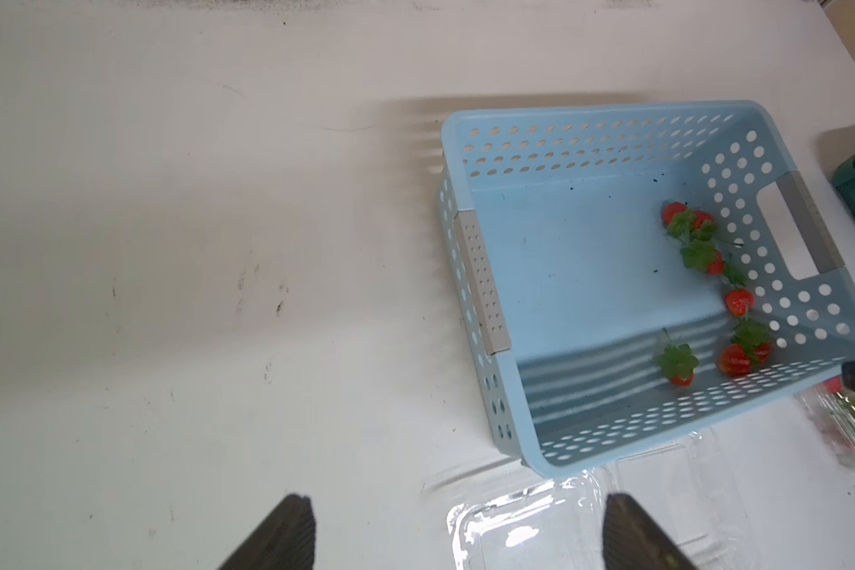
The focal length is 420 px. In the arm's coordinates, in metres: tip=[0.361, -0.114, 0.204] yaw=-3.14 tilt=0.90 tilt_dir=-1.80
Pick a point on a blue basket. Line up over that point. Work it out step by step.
Blue basket: pixel (559, 182)
Where the gripper would land: (376, 485)
Error right in the image ≈ 0.141 m
Error up in the image ≈ 0.230 m
Image right, in the arm's axes = (cos(yaw), sin(yaw)) = (cos(-3.14), sin(-3.14)) = (-1.000, -0.002)
Image up, in the arm's axes = (-sin(yaw), cos(yaw)) = (0.002, -1.000)
Move = error right × image right + error up × image up = 0.141 × (-1.000, -0.002) + 0.230 × (0.002, -1.000) = (-0.141, -0.230) m
New position = tip + move = (0.361, -0.114) + (-0.141, -0.230) = (0.220, -0.344) m
Length of the move = √((-0.141)² + (-0.230)²) = 0.270 m
Already lined up (within 0.02 m)? 0.270 ≥ 0.02, so no
